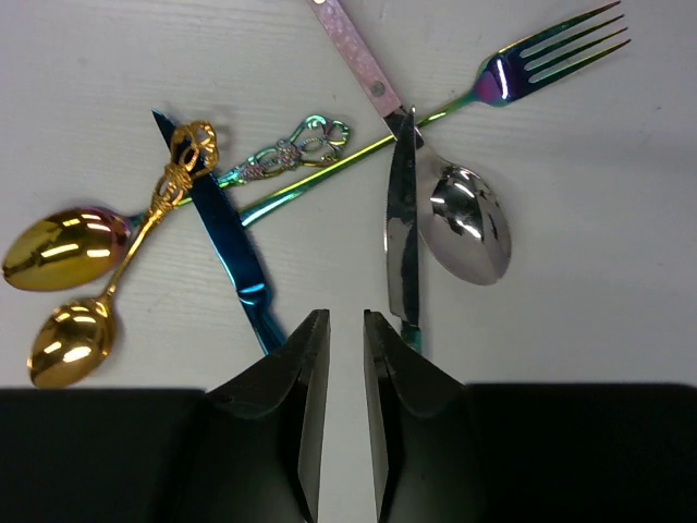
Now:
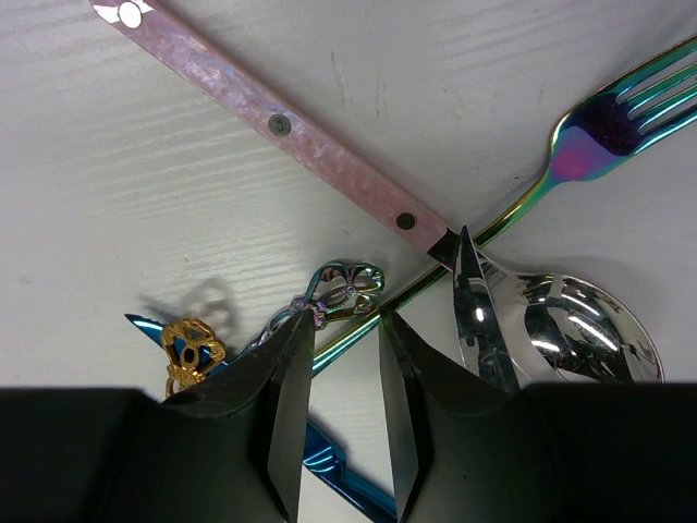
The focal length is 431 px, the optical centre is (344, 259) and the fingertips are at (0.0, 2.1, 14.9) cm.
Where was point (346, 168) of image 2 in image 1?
[351, 39]
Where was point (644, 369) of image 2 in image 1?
[498, 248]
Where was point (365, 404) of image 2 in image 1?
[303, 252]
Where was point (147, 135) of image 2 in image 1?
out of view
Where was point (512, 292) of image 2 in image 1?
[431, 168]
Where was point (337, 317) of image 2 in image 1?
[307, 162]
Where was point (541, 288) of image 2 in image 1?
[450, 173]
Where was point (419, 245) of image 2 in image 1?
[380, 110]
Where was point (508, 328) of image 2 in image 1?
[421, 191]
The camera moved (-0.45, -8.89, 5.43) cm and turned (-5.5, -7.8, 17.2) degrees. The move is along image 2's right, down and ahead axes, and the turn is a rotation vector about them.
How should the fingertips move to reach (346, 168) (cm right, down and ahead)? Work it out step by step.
Same point in image 1: (351, 39)
Lens distortion: small
Corrected for the turn = (351, 39) rotated by (5.5, 7.8, -17.2) degrees = (335, -16)
Disparity in y = -16 - 168 = -184 px
Pixels from centre = -16 - 259 = -275 px
Depth = (focal length · move down - pixels from centre · move ahead) / disparity = (431 · (-8.89) - (-275) · 5.43) / (-184) = (-3831.59 - (-1493.25)) / (-184) = -2338.34 / (-184) = 12.7 cm
Right of the camera = (x - centre x) · depth / focal length = (346 - 344) · 12.7 / 431 = 0.1 cm
Down from the camera = (y - centre y) · depth / focal length = (168 - 259) · 12.7 / 431 = -2.7 cm
Offset = (right, down, depth) - fingertips = (0.1, -2.7, 12.7) - (0.0, 2.1, 14.9) = (0.1, -4.8, -2.2) cm
Between the fingers? no
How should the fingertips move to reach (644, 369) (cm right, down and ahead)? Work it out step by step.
Same point in image 1: (498, 248)
Lens distortion: small
Corrected for the turn = (498, 248) rotated by (5.5, 7.8, -17.2) degrees = (552, 147)
Disparity in y = 147 - 369 = -222 px
Pixels from centre = 147 - 259 = -112 px
Depth = (focal length · move down - pixels from centre · move ahead) / disparity = (431 · (-8.89) - (-112) · 5.43) / (-222) = (-3831.59 - (-608.16)) / (-222) = -3223.43 / (-222) = 14.5 cm
Right of the camera = (x - centre x) · depth / focal length = (644 - 344) · 14.5 / 431 = 10.1 cm
Down from the camera = (y - centre y) · depth / focal length = (369 - 259) · 14.5 / 431 = 3.7 cm
Offset = (right, down, depth) - fingertips = (10.1, 3.7, 14.5) - (0.0, 2.1, 14.9) = (10.1, 1.6, -0.4) cm
Between the fingers? no
